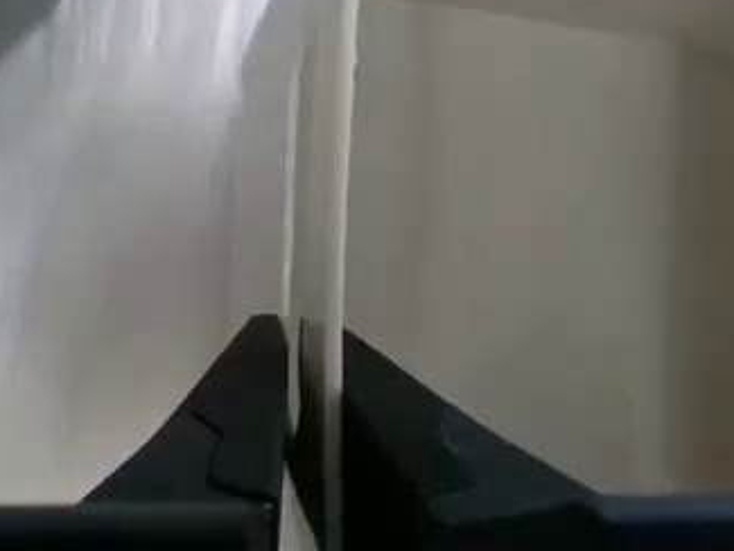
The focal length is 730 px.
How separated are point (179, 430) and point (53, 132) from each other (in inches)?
4.91

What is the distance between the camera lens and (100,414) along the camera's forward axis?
0.169 meters

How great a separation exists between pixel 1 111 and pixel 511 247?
141 millimetres

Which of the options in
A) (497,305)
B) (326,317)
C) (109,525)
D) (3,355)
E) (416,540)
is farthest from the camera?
(497,305)

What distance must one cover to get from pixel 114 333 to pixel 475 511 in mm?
131

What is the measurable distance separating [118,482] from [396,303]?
14.1 cm

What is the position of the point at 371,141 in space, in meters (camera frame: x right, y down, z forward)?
(0.001, -0.036, 0.197)

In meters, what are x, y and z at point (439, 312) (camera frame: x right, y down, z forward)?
(0.018, 0.010, 0.204)

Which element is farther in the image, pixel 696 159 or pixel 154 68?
pixel 696 159

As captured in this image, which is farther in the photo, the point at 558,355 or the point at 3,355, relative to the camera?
the point at 558,355

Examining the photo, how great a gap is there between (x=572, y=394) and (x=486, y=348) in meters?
0.030

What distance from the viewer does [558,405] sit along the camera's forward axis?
0.219 m

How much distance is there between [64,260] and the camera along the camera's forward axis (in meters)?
0.168

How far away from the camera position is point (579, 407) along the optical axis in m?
0.222

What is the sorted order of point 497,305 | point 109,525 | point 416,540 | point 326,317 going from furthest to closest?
point 497,305 > point 326,317 > point 416,540 > point 109,525

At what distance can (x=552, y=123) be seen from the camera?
0.225 metres

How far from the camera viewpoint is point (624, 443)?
0.226 m

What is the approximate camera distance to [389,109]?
200mm

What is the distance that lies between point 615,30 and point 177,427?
0.656 feet

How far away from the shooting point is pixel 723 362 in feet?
0.790

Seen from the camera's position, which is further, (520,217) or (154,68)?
(520,217)

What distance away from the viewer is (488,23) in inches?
8.37

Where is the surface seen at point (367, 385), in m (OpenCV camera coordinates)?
(0.000, 0.012, 0.084)
